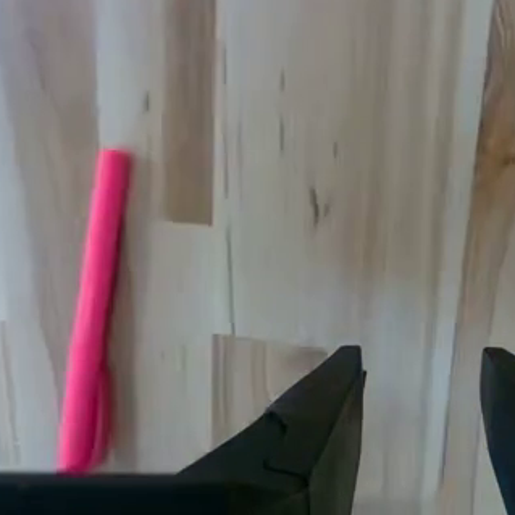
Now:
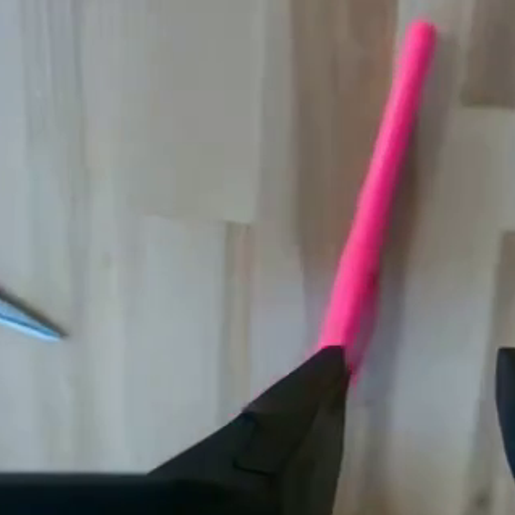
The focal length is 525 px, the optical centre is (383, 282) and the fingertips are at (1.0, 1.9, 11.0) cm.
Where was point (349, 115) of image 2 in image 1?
[70, 228]
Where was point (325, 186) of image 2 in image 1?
[58, 289]
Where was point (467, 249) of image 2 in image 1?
[183, 348]
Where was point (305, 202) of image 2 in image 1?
[45, 303]
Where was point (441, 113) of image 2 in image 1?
[145, 228]
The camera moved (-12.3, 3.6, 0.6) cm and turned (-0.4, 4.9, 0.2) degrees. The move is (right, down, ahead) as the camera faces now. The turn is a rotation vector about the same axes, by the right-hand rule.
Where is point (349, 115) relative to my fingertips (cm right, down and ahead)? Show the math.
Match in image 1: (70, 228)
Lens distortion: small
Corrected for the turn = (70, 228) rotated by (0.4, -4.9, -0.2) degrees = (5, 222)
Parallax in x = 5 - 349 = -344 px
Pixels from centre = 5 - 383 = -378 px
Depth = (focal length * move right - pixels from centre * move ahead) / parallax = (525 * (-12.3) - (-378) * 0.6) / (-344) = (-6457.5 - (-226.8)) / (-344) = -6230.7 / (-344) = 18.1 cm
Right of the camera = (x - centre x) * depth / focal length = (349 - 383) * 18.1 / 525 = -1.2 cm
Down from the camera = (y - centre y) * depth / focal length = (115 - 282) * 18.1 / 525 = -5.8 cm
Offset = (right, down, depth) - fingertips = (-1.2, -5.8, 18.1) - (1.0, 1.9, 11.0) = (-2.2, -7.7, 7.1) cm
If I closed now, would that point be between the fingertips? no
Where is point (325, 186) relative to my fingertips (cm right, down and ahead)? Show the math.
Match in image 1: (58, 289)
Lens distortion: small
Corrected for the turn = (58, 289) rotated by (0.4, -4.9, -0.2) degrees = (-8, 287)
Parallax in x = -8 - 325 = -333 px
Pixels from centre = -8 - 383 = -391 px
Depth = (focal length * move right - pixels from centre * move ahead) / parallax = (525 * (-12.3) - (-391) * 0.6) / (-333) = (-6457.5 - (-234.6)) / (-333) = -6222.9 / (-333) = 18.7 cm
Right of the camera = (x - centre x) * depth / focal length = (325 - 383) * 18.7 / 525 = -2.1 cm
Down from the camera = (y - centre y) * depth / focal length = (186 - 282) * 18.7 / 525 = -3.4 cm
Offset = (right, down, depth) - fingertips = (-2.1, -3.4, 18.7) - (1.0, 1.9, 11.0) = (-3.1, -5.3, 7.7) cm
If I closed now, would that point be between the fingertips? no
